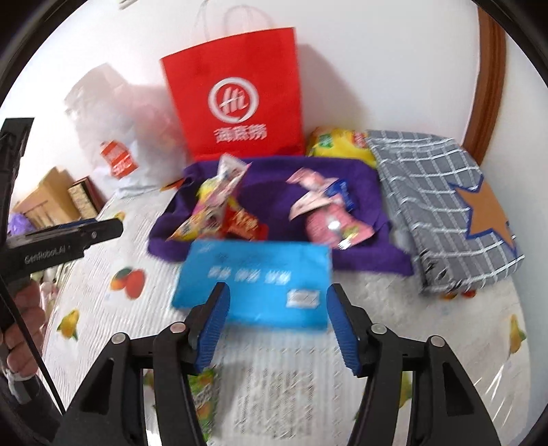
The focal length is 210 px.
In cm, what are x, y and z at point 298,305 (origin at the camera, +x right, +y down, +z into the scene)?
(1.7, 6.0, 17.0)

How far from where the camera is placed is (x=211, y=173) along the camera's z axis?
39.1 cm

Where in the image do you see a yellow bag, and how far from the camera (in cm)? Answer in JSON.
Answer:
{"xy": [339, 144], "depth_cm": 36.7}

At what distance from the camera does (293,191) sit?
1.136 feet

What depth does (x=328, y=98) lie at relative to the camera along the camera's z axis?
367 mm

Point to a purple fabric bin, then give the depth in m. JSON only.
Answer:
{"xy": [360, 185], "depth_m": 0.317}

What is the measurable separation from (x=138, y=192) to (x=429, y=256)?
0.560m

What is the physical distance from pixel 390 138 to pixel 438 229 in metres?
0.220

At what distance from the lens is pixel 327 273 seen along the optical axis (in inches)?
7.36

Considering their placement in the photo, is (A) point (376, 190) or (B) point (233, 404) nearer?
(B) point (233, 404)

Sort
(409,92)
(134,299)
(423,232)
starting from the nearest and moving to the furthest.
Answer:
(423,232)
(134,299)
(409,92)

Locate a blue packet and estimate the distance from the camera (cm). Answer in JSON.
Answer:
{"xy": [253, 285], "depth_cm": 18.5}

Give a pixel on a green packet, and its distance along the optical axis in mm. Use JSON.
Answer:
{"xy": [201, 395], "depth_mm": 163}

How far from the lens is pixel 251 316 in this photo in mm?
170

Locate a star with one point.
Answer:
[485,209]

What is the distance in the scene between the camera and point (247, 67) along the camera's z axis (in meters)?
0.243

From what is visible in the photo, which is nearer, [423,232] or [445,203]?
[423,232]

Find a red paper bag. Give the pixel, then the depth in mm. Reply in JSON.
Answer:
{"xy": [236, 96], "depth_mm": 287}

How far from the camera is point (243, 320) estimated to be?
0.563ft

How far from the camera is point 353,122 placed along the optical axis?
40.1 centimetres

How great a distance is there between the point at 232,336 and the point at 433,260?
24.6cm

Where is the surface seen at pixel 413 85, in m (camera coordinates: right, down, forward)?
(0.294, -0.320, 0.301)

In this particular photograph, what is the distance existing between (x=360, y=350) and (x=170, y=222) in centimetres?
30.9
